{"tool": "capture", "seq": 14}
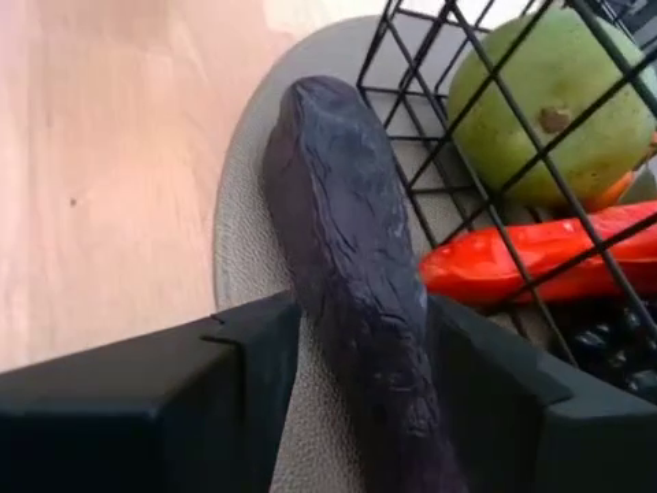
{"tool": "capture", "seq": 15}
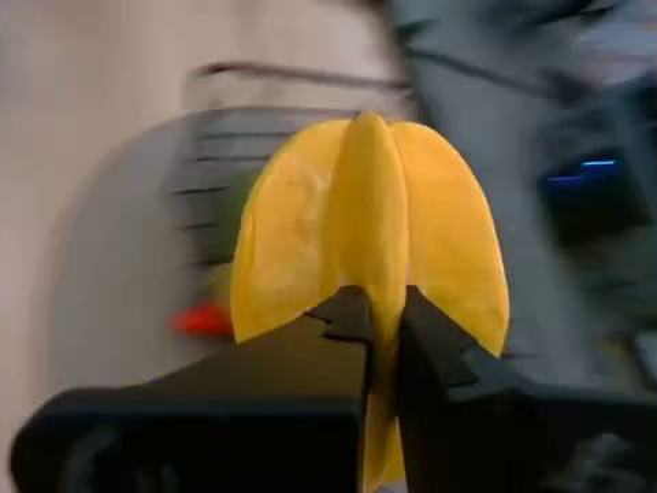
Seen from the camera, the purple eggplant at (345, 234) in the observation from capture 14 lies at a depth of 13 cm.
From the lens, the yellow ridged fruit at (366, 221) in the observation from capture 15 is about 10 cm away.
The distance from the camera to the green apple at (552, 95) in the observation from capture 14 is 16 cm.
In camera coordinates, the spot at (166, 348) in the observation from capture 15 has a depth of 30 cm.
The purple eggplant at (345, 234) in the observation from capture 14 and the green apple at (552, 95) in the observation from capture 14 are 10 cm apart.
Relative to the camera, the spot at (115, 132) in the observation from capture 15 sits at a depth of 32 cm.
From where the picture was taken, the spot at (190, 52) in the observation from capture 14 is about 18 cm away.
